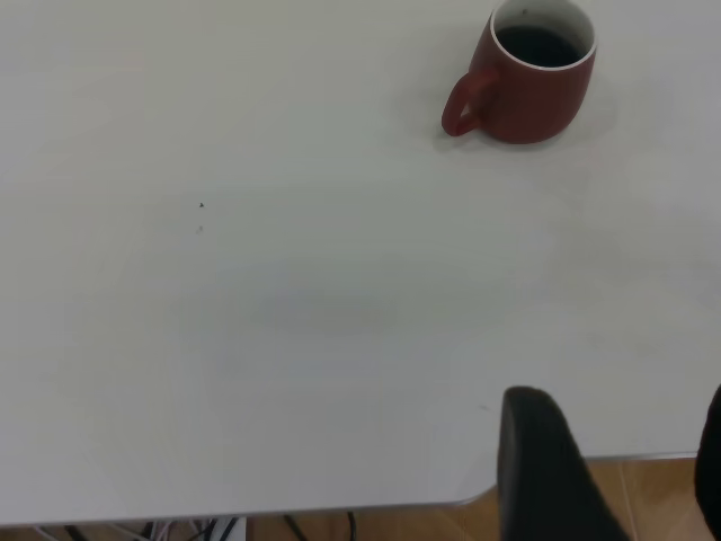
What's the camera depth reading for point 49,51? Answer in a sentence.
It's about 62.5 centimeters away.
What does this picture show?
A mug with dark contents sits on a white tabletop, with dark gripper fingers showing at the lower right.
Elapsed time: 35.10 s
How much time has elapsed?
35.10 s
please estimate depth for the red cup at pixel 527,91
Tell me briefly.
Looks like 51.7 centimeters.
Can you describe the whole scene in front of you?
I'm looking down at a mostly empty white table with a dark red mug near the top of the view. Beyond the table's near edge there is a brownish floor with several cables on it. Two dark, blurry gripper fingers reach in at the lower right.
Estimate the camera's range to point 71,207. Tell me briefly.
Looks like 55.4 centimeters.
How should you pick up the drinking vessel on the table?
Keep it upright and move slowly.
